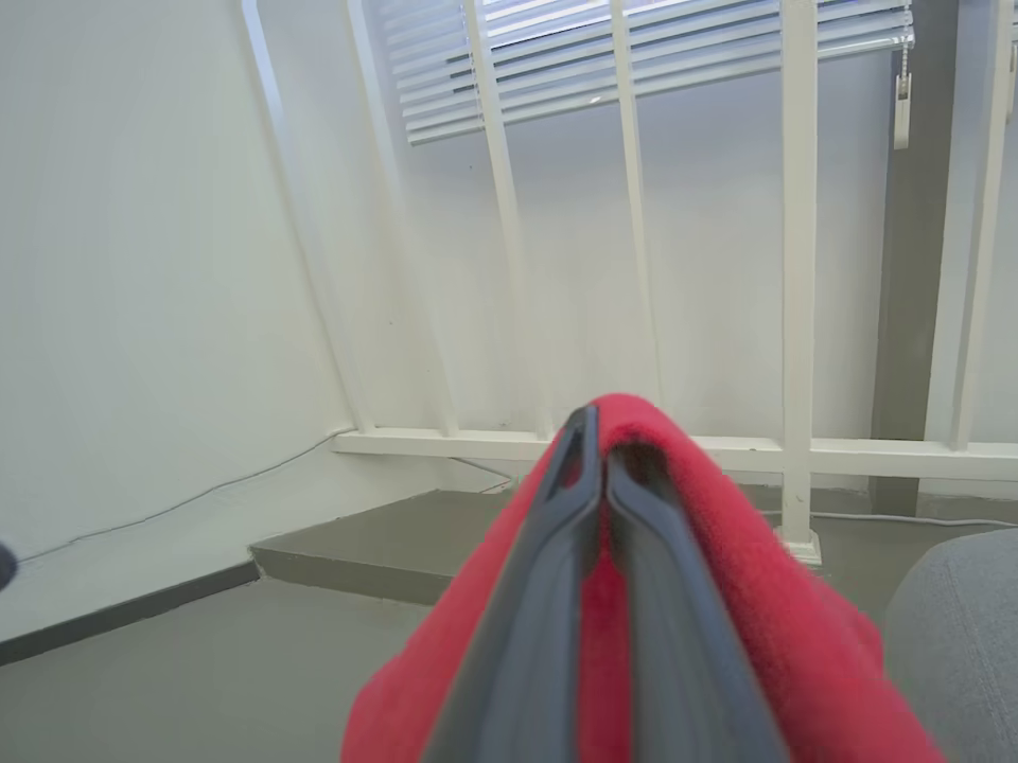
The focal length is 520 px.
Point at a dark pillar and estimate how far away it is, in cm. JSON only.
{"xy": [911, 317], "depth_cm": 80.8}
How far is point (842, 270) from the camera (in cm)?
87.3
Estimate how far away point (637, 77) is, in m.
0.75
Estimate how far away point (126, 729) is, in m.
0.72
